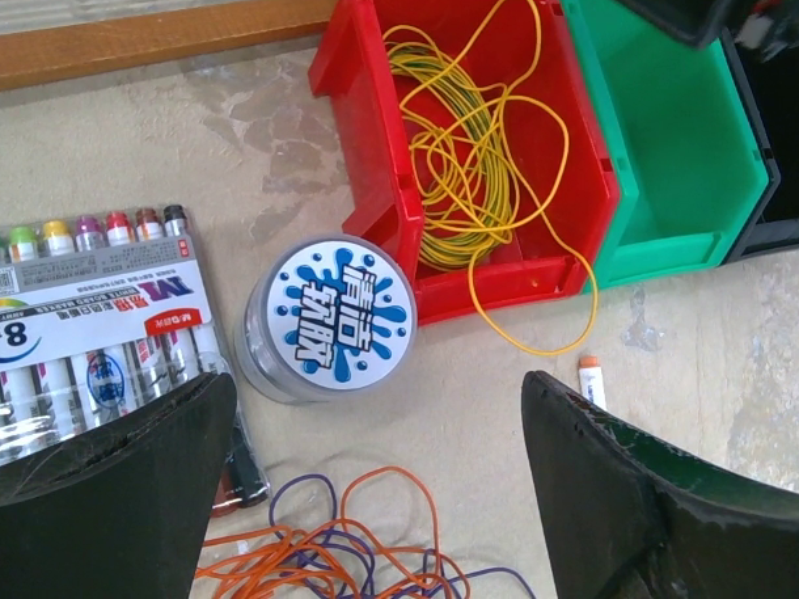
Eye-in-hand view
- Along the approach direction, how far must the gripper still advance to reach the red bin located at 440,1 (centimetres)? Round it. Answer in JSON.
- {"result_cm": 23}
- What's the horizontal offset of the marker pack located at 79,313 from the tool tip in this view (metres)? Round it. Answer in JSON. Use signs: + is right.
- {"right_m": -0.13}
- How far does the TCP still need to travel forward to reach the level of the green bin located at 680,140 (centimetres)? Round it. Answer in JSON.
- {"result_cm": 24}
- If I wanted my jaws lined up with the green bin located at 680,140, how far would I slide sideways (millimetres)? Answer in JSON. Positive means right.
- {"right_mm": 189}
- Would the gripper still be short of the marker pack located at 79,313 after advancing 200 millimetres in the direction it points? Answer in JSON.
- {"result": false}
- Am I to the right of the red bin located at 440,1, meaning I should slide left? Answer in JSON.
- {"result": false}
